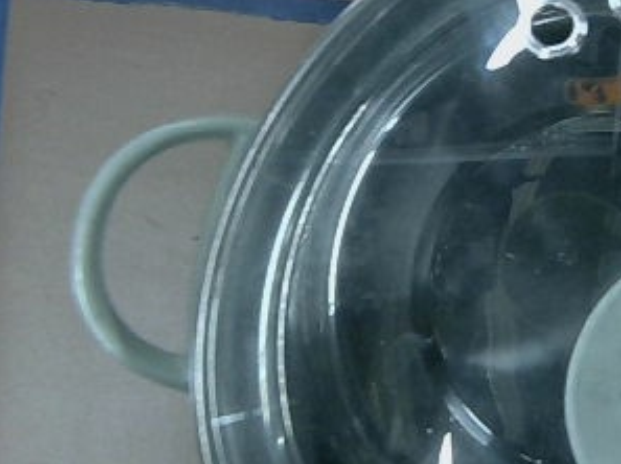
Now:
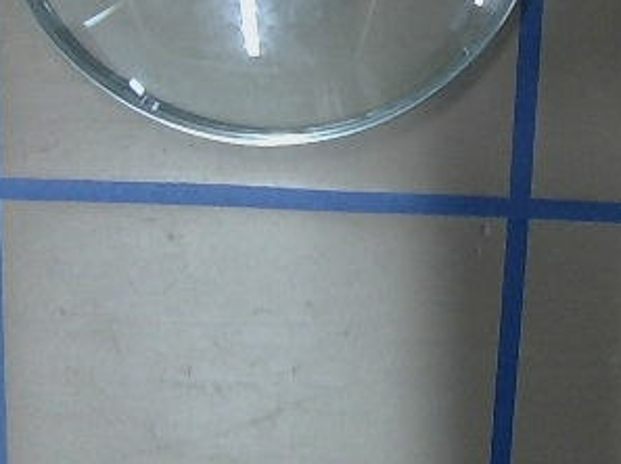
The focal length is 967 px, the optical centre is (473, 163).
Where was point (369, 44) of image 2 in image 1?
out of view
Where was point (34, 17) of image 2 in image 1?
out of view
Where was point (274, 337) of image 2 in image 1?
out of view
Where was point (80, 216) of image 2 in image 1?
out of view
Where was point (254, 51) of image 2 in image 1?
out of view
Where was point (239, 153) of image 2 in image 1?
out of view
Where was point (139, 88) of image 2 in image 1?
out of view
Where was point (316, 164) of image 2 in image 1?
out of view
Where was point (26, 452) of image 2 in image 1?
out of view
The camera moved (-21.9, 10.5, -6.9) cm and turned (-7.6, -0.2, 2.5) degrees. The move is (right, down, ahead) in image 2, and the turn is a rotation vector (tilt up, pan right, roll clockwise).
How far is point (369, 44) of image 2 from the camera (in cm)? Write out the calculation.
In image 1: out of view, so can't triangulate
Depth by eye ≈ 43.5 cm
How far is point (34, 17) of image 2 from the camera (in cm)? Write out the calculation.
In image 1: out of view, so can't triangulate
Depth by eye ≈ 41.8 cm
